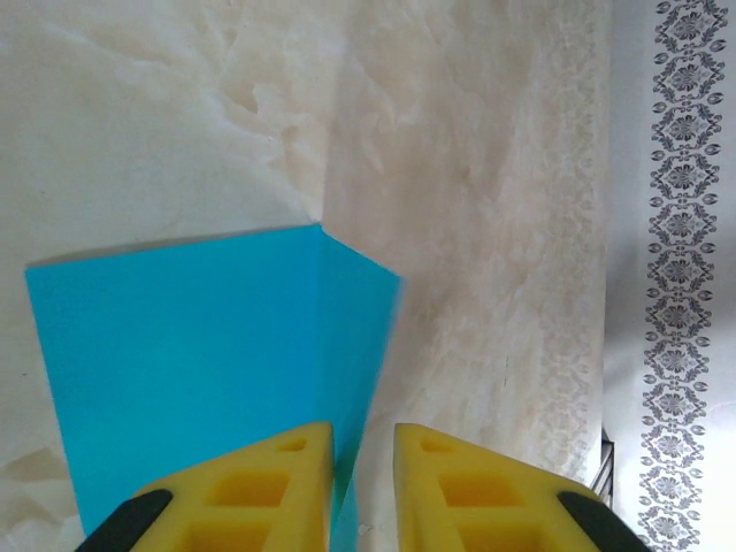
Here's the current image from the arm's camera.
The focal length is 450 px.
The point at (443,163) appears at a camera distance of 244 mm.
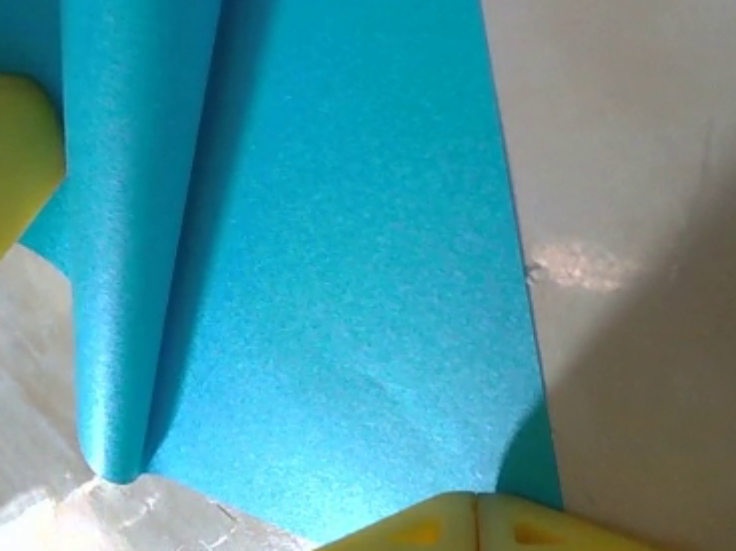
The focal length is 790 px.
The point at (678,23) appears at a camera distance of 57 mm.
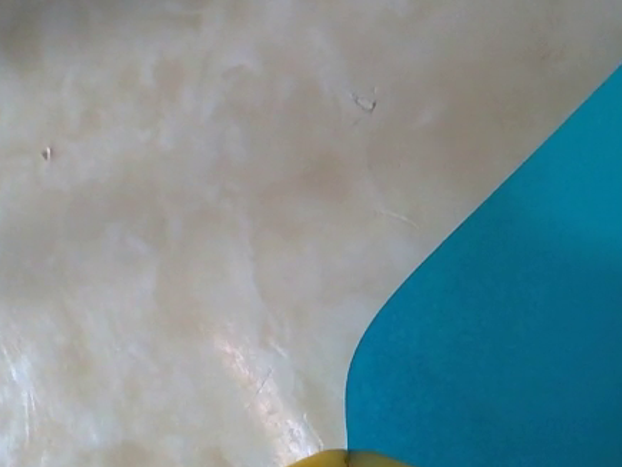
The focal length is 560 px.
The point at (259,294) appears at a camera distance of 148 mm.
